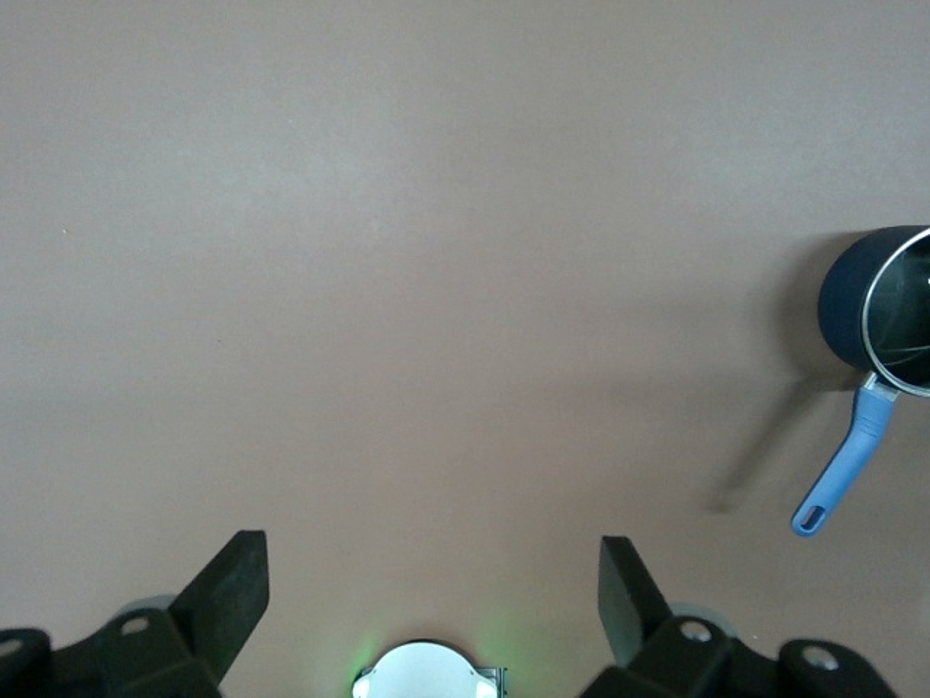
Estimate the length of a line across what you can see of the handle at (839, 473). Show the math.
Physical size ≈ 17.0 cm
Endpoints: (808, 536), (884, 385)
Apparent size = sqrt((884 - 808)^2 + (536 - 385)^2) = 169 px
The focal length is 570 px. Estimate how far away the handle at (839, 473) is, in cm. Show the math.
Distance from the camera = focal length * physical size / apparent size = 570 * 17.0 / 169 = 57.3 cm
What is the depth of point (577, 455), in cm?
66.4
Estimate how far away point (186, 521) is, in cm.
70.4
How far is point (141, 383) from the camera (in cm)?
66.6
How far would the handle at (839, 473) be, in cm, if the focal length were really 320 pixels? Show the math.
Distance from the camera = focal length * physical size / apparent size = 320 * 17.0 / 169 = 32.2 cm
